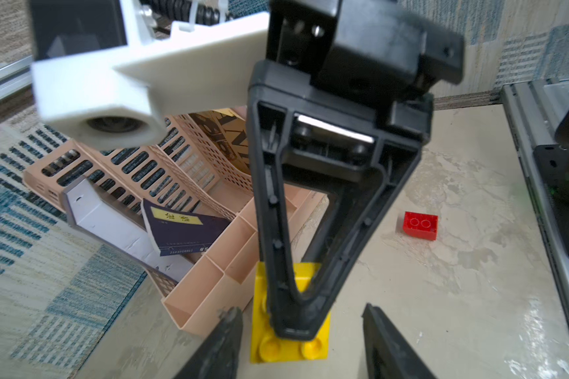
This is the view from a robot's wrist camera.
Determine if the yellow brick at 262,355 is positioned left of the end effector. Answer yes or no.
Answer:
Yes
